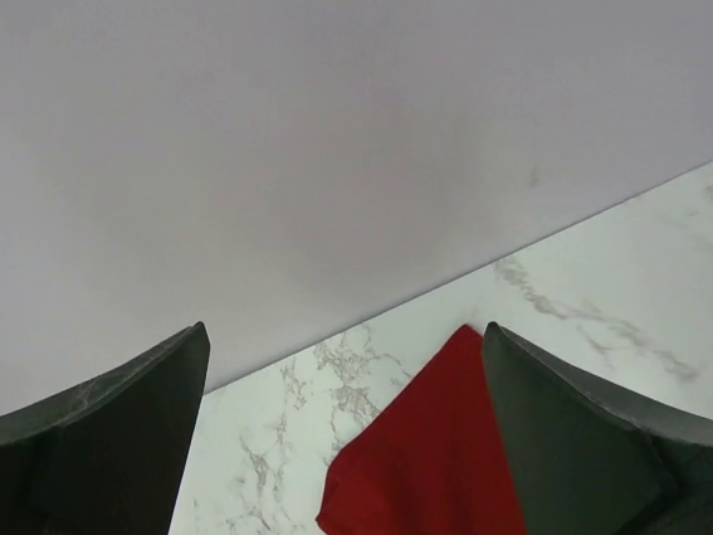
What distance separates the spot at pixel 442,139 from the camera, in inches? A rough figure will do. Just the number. 11
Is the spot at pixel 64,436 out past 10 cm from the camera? No
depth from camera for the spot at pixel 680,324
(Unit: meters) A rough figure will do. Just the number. 0.32
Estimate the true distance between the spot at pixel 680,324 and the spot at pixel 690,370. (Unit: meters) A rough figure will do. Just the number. 0.03
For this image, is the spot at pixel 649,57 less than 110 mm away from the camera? No
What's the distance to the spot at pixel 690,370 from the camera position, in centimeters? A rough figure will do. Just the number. 31
